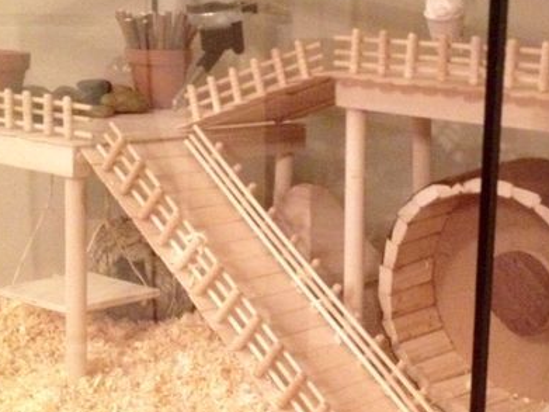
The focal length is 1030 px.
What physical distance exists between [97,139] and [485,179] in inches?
19.5

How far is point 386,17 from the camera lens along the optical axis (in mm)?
800

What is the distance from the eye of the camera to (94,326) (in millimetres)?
1113

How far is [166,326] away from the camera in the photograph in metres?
1.07

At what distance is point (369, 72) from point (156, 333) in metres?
0.40

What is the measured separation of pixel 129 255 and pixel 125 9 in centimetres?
25

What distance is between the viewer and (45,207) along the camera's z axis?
112 cm

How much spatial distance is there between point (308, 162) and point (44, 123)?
314 mm

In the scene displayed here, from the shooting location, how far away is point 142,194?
999 millimetres

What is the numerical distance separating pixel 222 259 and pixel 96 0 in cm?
29

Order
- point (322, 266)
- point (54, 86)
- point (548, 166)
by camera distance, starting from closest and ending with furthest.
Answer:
point (548, 166) < point (322, 266) < point (54, 86)

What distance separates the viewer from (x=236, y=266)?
37.4 inches

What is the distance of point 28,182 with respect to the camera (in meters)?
1.12

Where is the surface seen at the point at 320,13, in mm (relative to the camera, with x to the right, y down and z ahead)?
(37, -153, 830)

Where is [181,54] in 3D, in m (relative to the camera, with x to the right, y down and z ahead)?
(-0.09, -0.14, 0.99)

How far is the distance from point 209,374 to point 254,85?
11.2 inches

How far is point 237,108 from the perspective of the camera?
94cm

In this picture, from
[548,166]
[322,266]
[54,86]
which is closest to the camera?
[548,166]

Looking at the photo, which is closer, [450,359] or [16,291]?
[450,359]

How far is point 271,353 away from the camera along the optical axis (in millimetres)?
909

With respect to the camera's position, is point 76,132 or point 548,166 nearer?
point 548,166

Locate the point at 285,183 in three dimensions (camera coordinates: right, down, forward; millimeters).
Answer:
(10, -20, 922)
